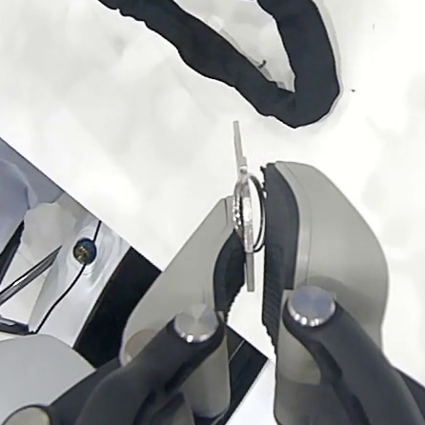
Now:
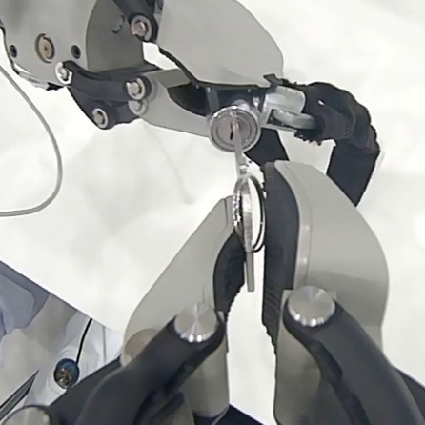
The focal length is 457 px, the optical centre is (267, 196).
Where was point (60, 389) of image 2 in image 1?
[79, 263]
